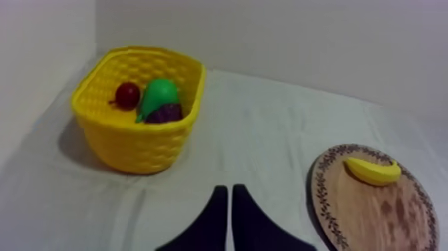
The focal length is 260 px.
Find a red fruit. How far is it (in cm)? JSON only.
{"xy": [127, 94], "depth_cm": 44.9}
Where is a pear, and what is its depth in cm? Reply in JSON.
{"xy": [158, 97], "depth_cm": 43.4}
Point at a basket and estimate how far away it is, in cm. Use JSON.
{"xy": [140, 137], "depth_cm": 30.0}
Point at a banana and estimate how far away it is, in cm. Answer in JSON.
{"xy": [372, 170], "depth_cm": 40.8}
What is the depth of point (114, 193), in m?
0.333
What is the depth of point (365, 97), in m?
0.686
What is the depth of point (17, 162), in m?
0.334
